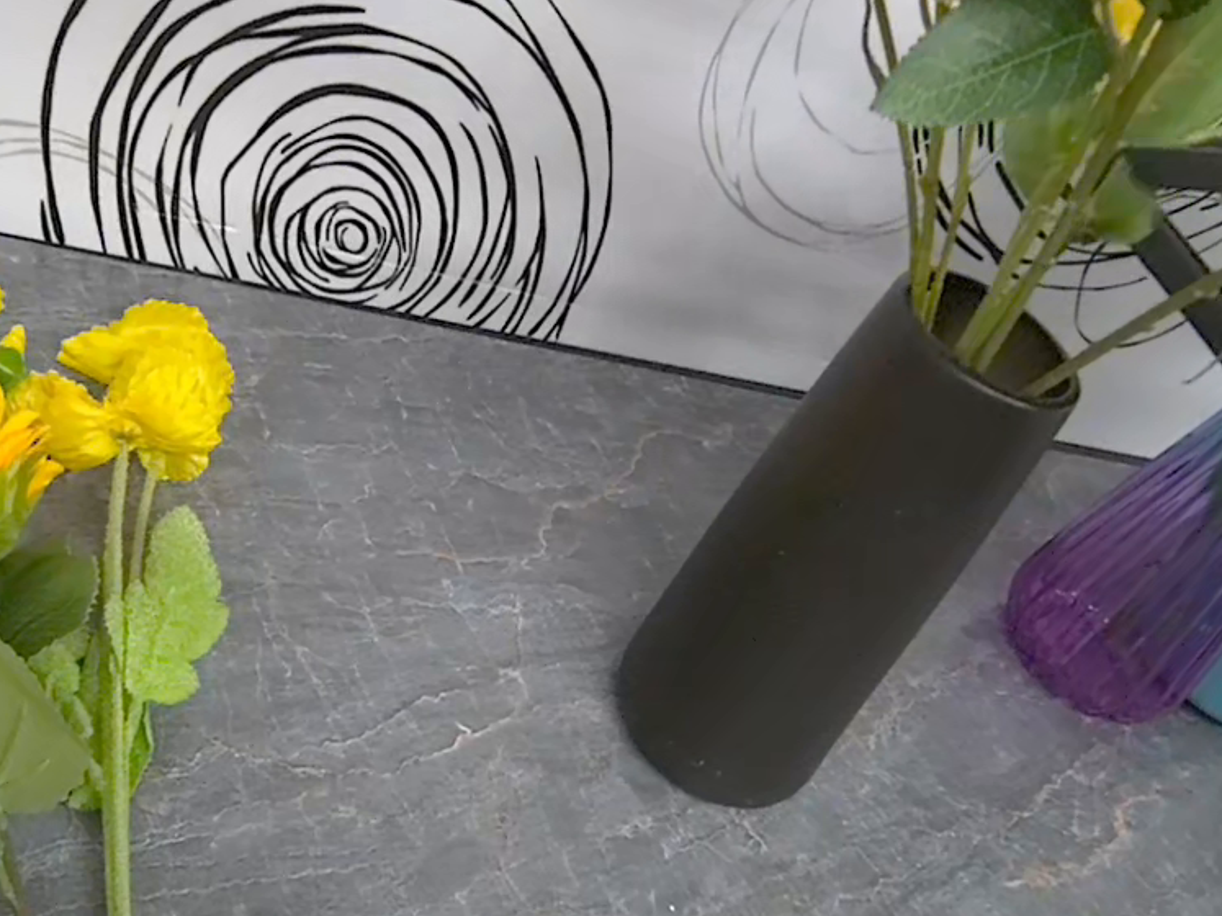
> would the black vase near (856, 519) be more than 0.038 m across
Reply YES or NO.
YES
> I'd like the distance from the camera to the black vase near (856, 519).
37.1 cm
